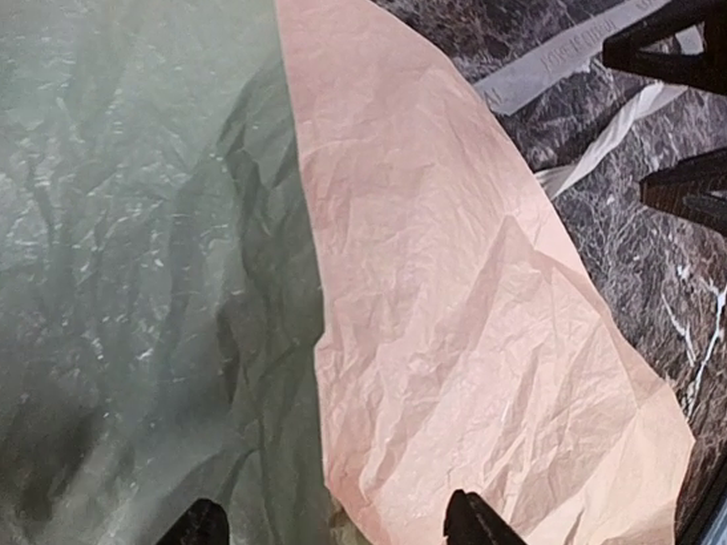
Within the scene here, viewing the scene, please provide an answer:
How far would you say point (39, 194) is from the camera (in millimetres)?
111

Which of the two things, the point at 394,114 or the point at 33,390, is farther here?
the point at 394,114

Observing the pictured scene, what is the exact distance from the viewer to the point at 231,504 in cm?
13.5

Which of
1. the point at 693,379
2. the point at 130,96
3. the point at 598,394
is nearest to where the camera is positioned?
the point at 130,96

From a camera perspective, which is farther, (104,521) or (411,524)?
(411,524)

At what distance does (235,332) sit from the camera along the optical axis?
14.7cm

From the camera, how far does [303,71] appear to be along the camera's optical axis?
0.183 metres

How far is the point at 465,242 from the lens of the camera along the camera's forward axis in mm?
194

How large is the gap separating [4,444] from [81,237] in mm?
69

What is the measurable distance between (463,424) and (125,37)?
0.651 ft

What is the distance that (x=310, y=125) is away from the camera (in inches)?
7.12

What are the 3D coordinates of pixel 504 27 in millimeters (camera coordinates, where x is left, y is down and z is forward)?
(-84, -142, 232)

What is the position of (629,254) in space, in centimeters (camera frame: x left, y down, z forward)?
(-16.4, -1.1, 24.9)

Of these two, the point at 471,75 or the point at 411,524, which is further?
the point at 471,75

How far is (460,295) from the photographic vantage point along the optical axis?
7.50 inches

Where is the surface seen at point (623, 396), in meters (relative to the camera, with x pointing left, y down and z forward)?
(-0.140, 0.065, 0.210)

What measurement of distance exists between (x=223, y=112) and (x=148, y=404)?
10.5cm

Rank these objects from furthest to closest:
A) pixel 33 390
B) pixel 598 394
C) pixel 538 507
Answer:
1. pixel 598 394
2. pixel 538 507
3. pixel 33 390

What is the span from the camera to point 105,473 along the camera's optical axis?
0.398 feet

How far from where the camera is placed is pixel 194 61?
144 millimetres

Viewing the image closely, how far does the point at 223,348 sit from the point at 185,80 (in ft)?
0.311

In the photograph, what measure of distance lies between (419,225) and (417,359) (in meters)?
0.054
